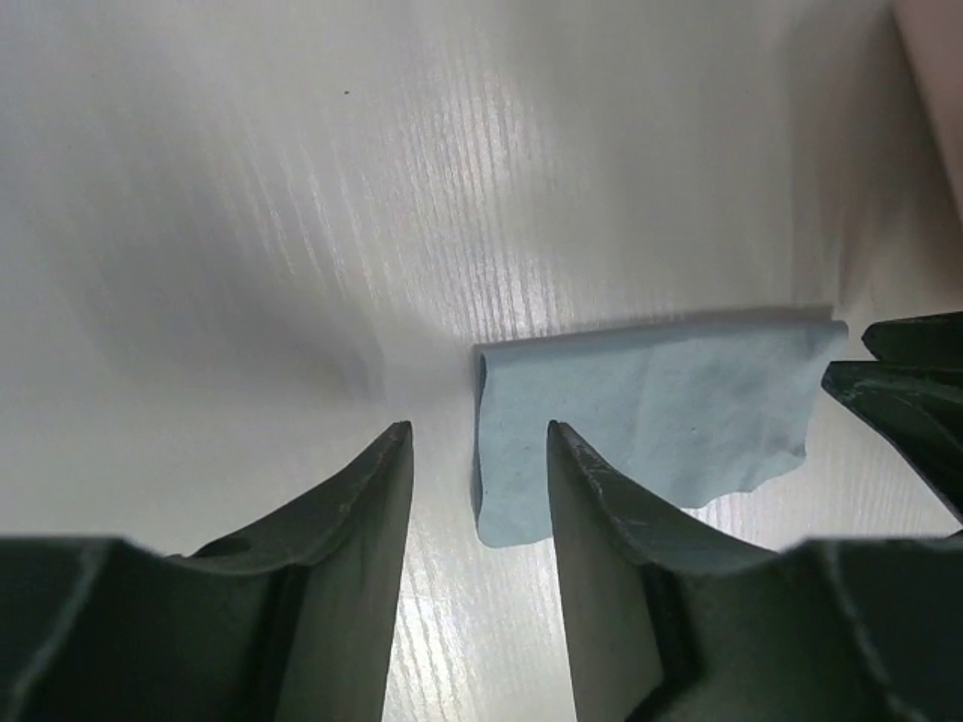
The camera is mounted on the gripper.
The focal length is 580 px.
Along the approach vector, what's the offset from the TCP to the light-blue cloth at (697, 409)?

3 cm

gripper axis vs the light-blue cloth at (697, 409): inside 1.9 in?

no

